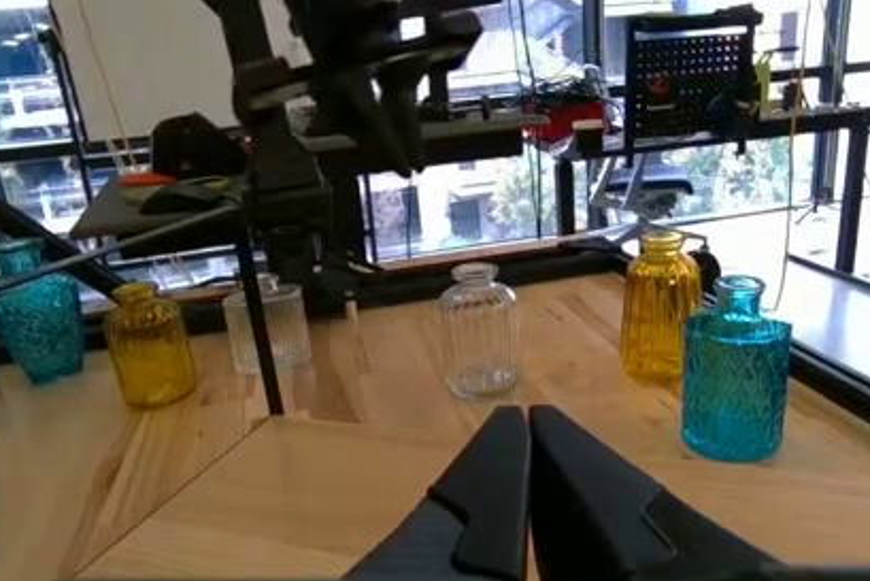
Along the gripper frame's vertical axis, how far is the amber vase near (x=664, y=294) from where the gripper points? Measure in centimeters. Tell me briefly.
Move the gripper 11.5 cm down.
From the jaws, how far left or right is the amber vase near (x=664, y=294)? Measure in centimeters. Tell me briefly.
About 14.3 cm to the right, I think.
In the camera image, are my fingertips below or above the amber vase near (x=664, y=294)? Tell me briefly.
The fingertips appear below the amber vase near (x=664, y=294) in the camera image.
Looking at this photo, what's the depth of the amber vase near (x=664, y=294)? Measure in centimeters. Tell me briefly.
Close to 53.2 cm.
